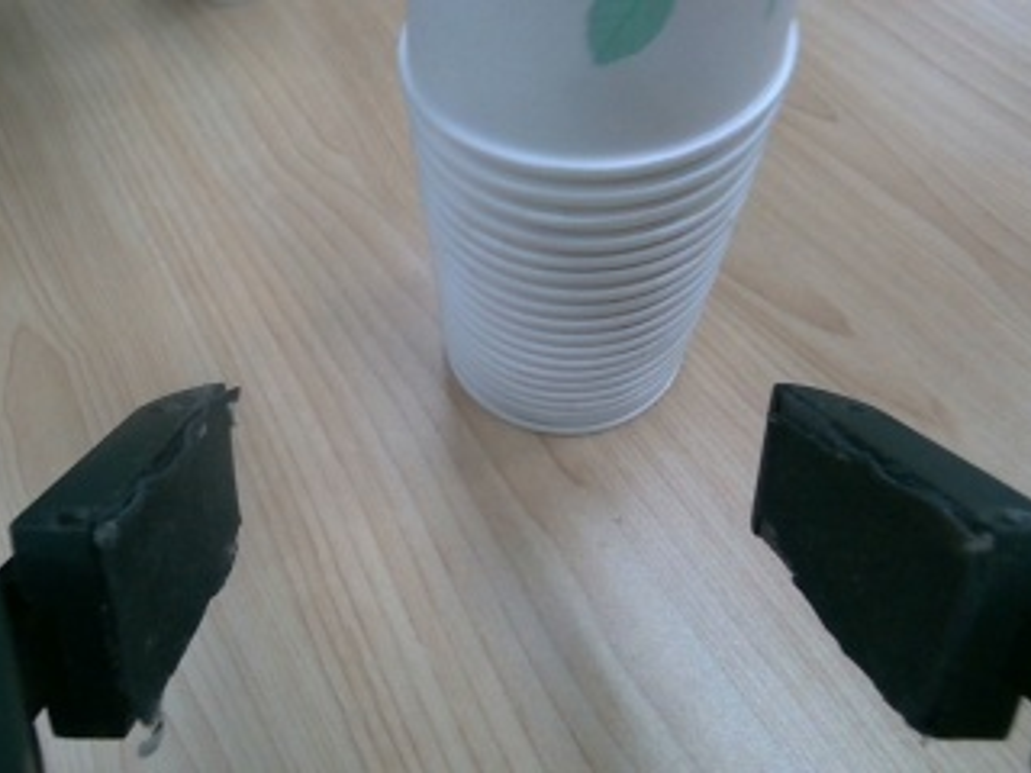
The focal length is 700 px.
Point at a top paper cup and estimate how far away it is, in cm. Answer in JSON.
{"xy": [584, 82], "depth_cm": 10.3}
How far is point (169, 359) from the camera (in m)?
0.227
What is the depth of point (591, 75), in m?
0.102
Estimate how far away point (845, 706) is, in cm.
16.1
